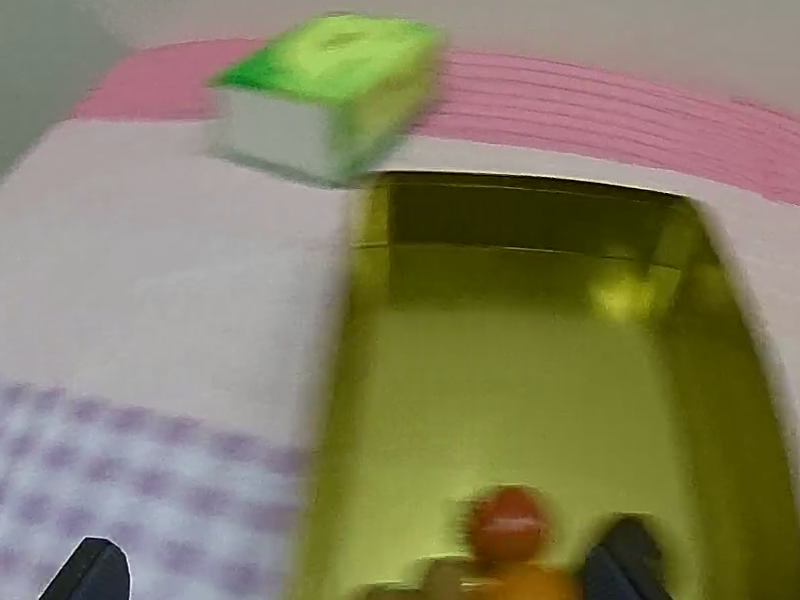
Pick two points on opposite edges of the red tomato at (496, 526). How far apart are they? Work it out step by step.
True span: about 2.9 cm
Edges: (465, 532), (547, 518)
Span in the image = sqrt((547 - 465)^2 + (532 - 518)^2) = 83 px
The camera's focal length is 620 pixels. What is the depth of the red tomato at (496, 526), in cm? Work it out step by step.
Distance from the camera = focal length * true span / span in the image = 620 * 2.9 / 83 = 21.7 cm
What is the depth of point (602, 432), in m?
0.252
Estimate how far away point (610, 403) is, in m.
0.261
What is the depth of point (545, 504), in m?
0.213
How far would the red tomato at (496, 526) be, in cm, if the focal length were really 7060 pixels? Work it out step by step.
Distance from the camera = focal length * true span / span in the image = 7060 * 2.9 / 83 = 246.7 cm
